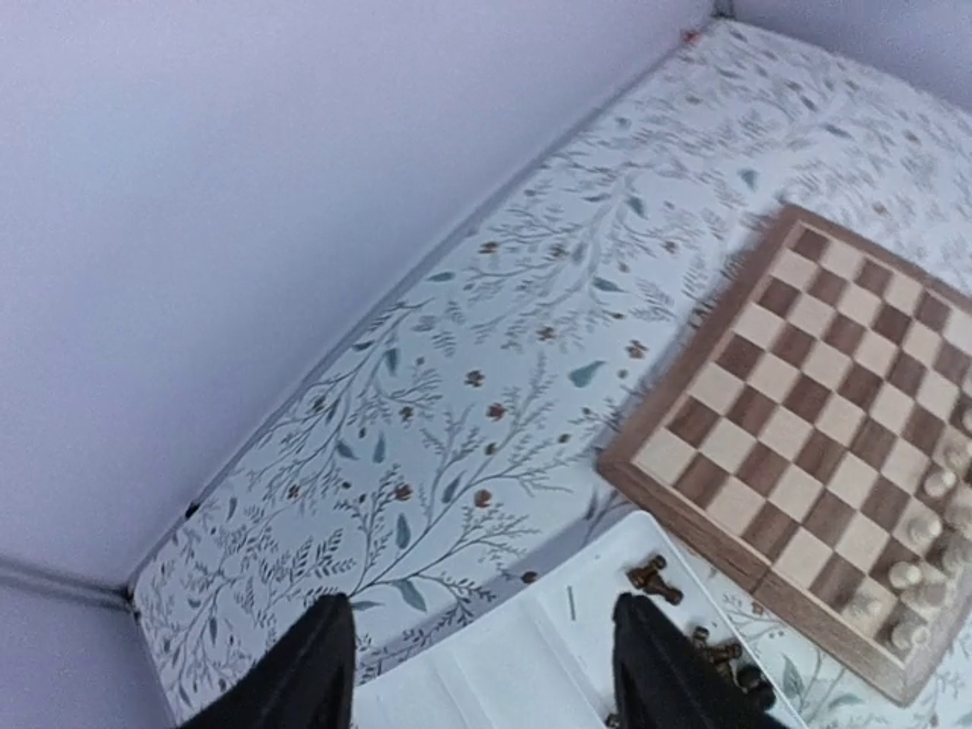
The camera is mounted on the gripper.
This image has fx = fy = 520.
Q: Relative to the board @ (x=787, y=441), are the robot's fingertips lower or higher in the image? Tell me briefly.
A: In the image, the robot's fingertips appear lower than the board @ (x=787, y=441).
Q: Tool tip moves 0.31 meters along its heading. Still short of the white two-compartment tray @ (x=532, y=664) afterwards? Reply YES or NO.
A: NO.
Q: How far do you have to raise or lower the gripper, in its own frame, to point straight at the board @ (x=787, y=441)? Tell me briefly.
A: It's 0.095 meters down in the gripper's frame.
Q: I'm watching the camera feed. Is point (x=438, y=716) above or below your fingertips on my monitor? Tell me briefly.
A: Point (x=438, y=716) appears below the fingertips in the photo.
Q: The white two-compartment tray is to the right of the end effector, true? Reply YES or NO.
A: YES.
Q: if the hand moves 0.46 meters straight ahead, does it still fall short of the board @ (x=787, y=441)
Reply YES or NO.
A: NO.
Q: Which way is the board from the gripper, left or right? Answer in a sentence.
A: The side of the gripper that the board is on is the right.
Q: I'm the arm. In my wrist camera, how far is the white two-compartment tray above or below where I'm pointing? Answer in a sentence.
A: In the eye-in-hand camera, the up/down gap between the gripper's aim and the white two-compartment tray is 0.250 meters down.
